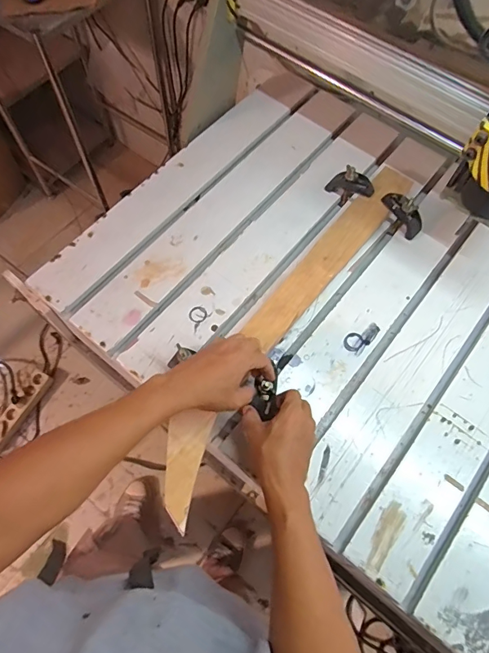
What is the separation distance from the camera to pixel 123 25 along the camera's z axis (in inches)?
51.52

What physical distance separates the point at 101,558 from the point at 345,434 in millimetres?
395

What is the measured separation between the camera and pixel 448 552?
0.552 m

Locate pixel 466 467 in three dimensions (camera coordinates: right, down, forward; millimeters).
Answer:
(306, 195, 594)

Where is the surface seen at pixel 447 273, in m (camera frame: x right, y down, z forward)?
(0.341, -0.089, 0.724)

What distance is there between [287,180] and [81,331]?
451mm

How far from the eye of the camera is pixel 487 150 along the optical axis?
471 millimetres

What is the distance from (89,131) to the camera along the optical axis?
175.0cm

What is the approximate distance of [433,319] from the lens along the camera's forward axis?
2.253ft

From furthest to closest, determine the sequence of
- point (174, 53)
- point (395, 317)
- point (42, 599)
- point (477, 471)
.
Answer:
point (174, 53)
point (395, 317)
point (477, 471)
point (42, 599)

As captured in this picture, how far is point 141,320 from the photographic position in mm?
674

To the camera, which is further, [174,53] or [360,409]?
[174,53]

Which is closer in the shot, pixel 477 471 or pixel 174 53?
pixel 477 471

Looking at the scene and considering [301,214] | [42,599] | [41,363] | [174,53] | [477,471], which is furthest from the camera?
[41,363]

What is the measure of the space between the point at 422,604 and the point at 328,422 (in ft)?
0.807

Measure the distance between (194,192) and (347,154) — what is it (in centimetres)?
30.3

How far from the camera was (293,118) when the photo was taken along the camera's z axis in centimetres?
85.9

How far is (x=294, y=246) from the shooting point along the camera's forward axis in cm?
73.5

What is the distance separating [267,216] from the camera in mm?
761

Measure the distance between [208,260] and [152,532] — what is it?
910 mm

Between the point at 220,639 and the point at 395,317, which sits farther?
the point at 395,317

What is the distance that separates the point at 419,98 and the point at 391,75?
6.8 cm

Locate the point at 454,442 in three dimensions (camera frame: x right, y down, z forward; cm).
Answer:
(29.7, 16.4, 60.7)
